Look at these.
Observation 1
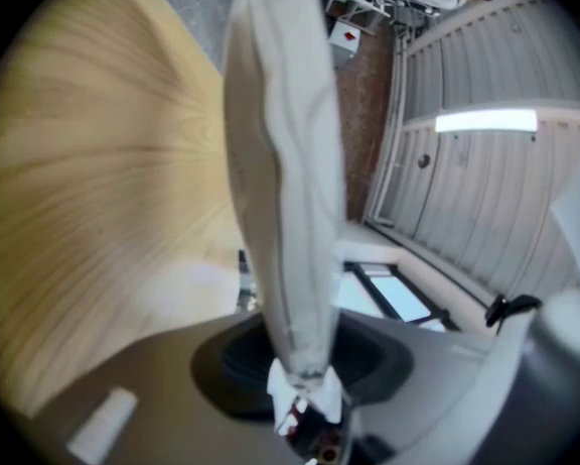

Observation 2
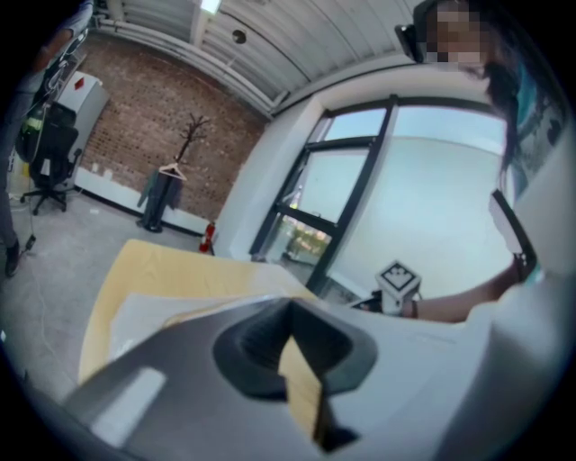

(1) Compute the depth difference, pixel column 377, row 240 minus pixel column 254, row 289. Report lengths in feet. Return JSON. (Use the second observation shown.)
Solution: {"estimate_ft": 1.5}
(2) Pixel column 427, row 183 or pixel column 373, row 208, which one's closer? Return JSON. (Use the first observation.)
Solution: {"estimate": "pixel column 427, row 183"}
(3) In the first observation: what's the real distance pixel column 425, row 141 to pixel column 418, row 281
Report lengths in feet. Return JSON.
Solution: {"estimate_ft": 7.1}
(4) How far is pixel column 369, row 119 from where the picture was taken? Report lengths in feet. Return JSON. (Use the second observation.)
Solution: {"estimate_ft": 3.8}
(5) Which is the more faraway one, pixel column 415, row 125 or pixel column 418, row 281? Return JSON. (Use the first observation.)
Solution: {"estimate": "pixel column 415, row 125"}
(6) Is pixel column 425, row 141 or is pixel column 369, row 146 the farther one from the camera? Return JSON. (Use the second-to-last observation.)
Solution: {"estimate": "pixel column 369, row 146"}
